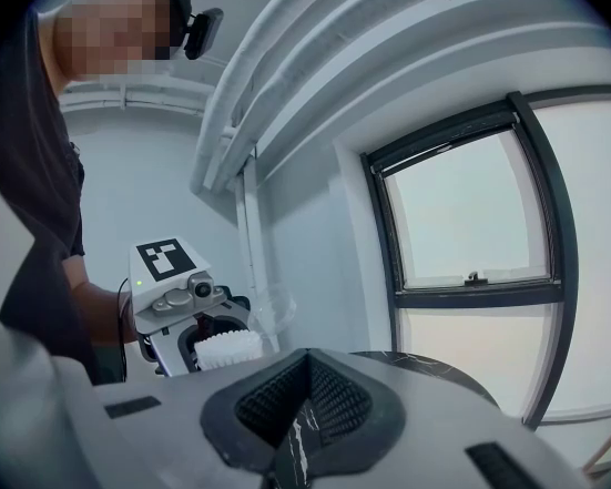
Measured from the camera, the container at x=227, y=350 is 103 millimeters away.
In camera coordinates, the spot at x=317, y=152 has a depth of 903 millimeters.
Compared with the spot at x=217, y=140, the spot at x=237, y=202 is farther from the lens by 361 millimeters.
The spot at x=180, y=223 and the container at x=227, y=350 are 1486 millimeters apart.
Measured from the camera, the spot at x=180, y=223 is 1204 millimeters away.
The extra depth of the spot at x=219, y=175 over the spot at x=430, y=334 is 500 millimeters.
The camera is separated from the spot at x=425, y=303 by 728 millimeters.
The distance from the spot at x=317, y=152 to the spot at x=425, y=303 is 1007 millimeters.
